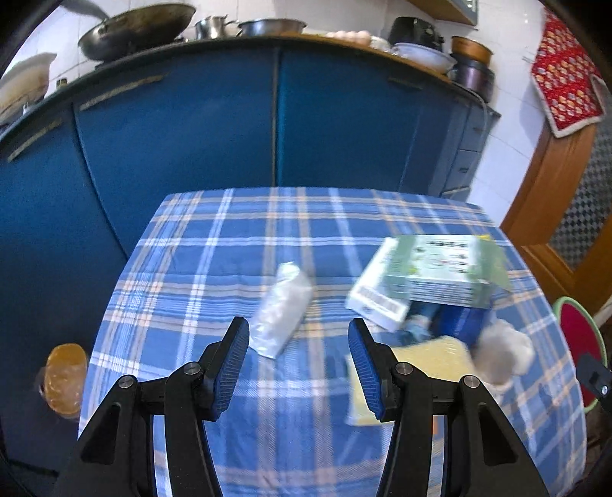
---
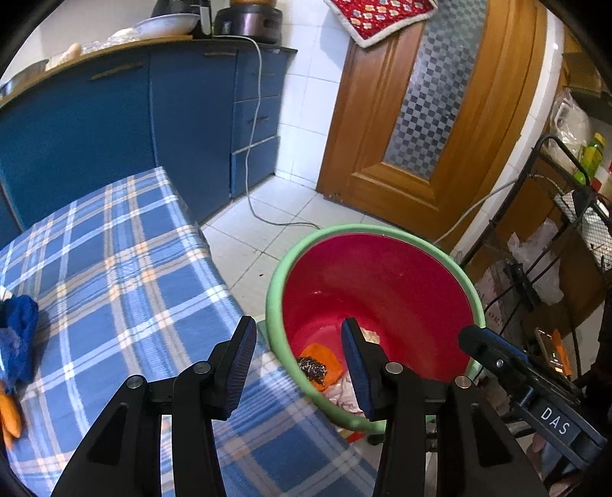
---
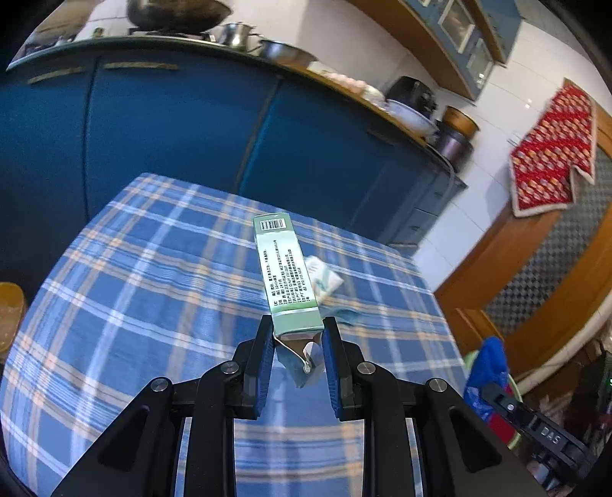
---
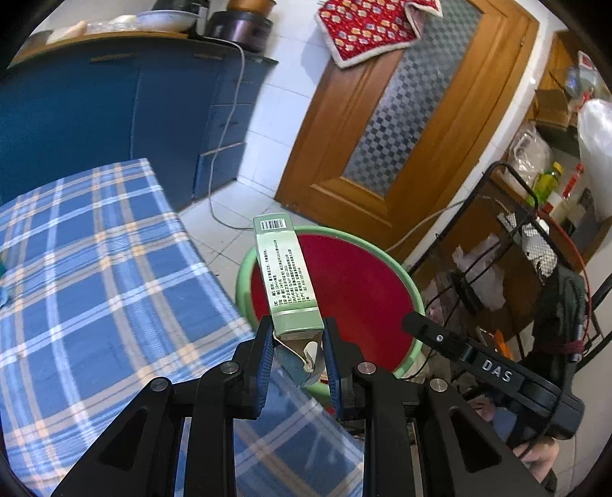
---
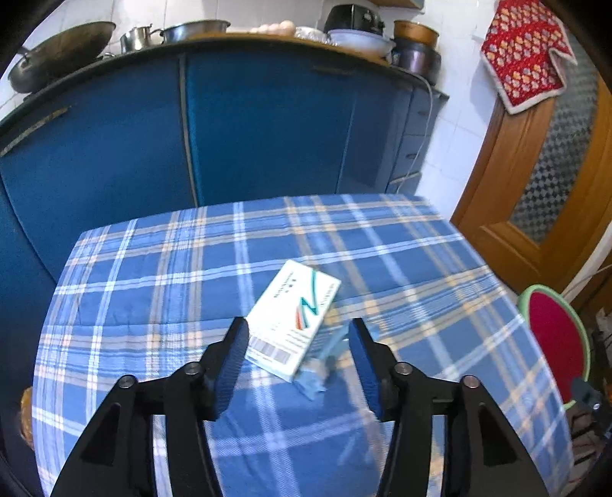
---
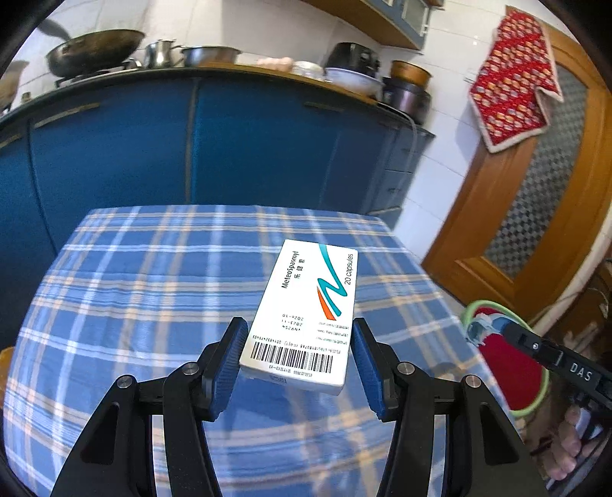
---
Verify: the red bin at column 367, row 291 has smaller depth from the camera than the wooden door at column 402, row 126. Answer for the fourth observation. Yep
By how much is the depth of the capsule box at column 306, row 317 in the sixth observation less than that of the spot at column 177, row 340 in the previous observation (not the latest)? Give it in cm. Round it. 5
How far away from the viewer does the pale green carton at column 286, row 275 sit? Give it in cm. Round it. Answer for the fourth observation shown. 13
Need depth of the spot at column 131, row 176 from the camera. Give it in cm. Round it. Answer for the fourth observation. 26
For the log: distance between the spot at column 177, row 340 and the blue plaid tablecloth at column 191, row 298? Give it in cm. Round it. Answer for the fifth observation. 4
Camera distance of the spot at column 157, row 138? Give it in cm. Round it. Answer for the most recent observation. 38
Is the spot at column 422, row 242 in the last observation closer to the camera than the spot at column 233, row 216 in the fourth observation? Nope
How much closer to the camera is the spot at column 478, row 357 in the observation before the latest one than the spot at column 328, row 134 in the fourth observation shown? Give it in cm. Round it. 86
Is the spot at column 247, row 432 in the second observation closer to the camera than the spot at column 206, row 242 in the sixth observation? Yep
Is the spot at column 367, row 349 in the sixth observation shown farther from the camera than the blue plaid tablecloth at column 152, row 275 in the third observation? Nope
